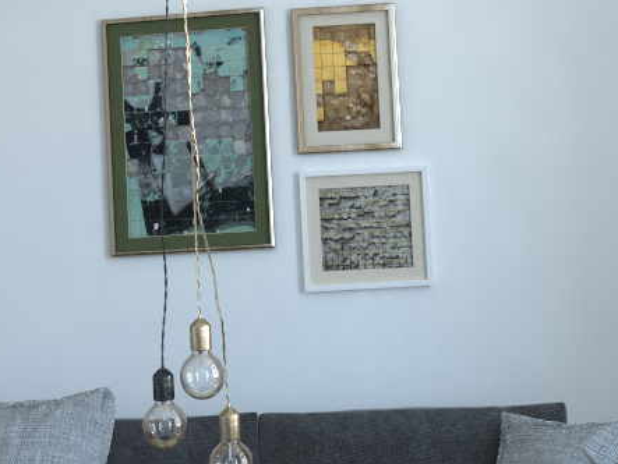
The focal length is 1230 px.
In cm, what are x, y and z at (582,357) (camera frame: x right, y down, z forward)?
(91, 41, 414)

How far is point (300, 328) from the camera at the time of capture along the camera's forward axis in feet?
13.7

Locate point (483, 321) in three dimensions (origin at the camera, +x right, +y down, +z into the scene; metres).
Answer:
(0.58, 0.30, 4.15)

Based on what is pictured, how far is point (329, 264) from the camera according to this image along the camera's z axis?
164 inches

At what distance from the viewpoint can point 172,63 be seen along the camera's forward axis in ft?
13.7

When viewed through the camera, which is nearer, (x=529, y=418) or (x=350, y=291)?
(x=529, y=418)

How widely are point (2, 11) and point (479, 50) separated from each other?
164cm

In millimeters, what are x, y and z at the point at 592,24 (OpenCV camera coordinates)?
(954, -702, 4135)

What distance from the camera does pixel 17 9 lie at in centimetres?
418

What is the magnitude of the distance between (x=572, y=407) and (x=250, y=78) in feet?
5.05

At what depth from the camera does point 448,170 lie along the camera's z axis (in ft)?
13.6

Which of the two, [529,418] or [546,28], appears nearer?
[529,418]

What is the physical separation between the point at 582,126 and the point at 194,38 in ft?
4.41

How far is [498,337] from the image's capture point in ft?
13.6

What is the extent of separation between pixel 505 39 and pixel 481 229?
0.65 m

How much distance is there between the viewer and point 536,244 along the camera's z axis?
13.6 feet

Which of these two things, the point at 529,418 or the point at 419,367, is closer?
the point at 529,418

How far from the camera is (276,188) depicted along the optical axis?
4164 millimetres

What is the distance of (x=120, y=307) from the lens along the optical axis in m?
4.18

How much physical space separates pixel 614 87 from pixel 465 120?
51cm

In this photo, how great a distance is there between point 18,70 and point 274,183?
0.96 meters
